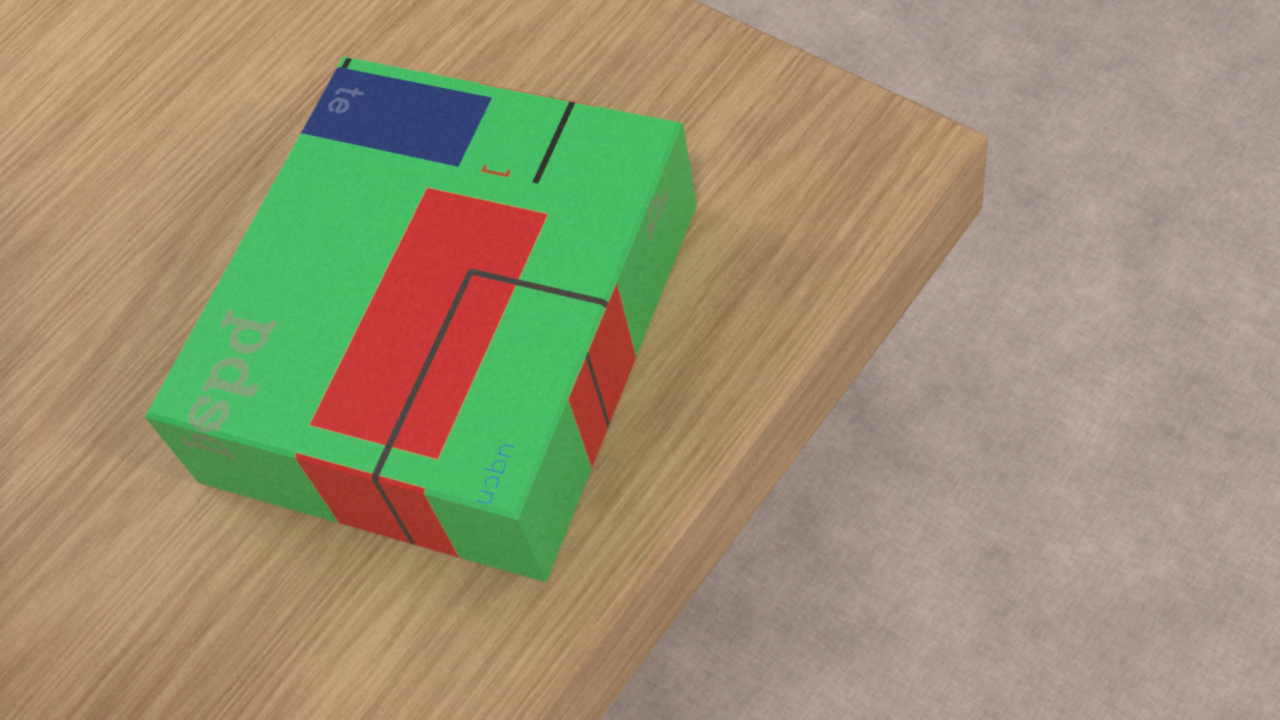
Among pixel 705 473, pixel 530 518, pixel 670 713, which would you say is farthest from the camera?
pixel 670 713

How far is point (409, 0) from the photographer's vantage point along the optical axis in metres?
0.372

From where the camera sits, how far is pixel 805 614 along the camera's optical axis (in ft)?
4.134

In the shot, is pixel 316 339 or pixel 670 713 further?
pixel 670 713

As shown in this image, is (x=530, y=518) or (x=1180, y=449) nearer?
(x=530, y=518)

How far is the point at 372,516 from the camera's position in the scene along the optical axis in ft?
0.965

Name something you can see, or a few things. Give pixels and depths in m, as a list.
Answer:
- box (434, 313): 0.292 m

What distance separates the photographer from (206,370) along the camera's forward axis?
29.2cm

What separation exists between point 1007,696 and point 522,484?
100.5 centimetres

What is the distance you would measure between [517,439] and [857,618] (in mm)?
1011

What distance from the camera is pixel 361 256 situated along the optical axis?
0.987 feet

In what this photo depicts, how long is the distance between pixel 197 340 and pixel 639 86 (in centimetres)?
11.1

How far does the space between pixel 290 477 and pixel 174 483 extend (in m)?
0.036

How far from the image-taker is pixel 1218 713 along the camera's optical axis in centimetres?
118.1

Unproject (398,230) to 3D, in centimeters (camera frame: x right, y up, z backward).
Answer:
(-4.5, 2.4, -30.3)

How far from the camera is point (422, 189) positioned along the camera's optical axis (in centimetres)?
30.7

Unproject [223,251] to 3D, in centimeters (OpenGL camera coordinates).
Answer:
(-8.7, 2.3, -34.2)

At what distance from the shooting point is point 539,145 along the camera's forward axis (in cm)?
30.9
